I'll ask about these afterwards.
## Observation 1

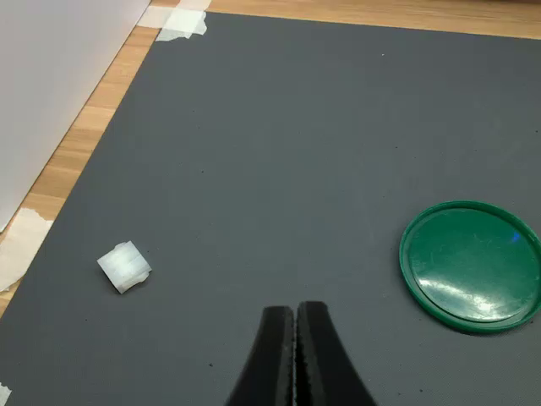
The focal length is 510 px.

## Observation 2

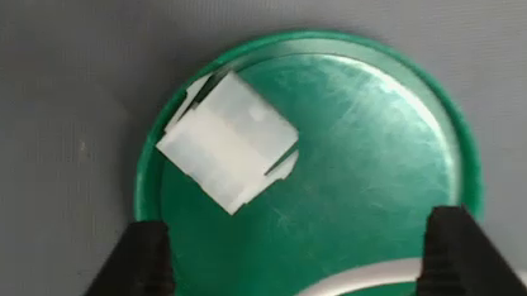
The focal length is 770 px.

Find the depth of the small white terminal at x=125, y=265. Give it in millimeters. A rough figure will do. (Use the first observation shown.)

Depth: 330 millimetres.

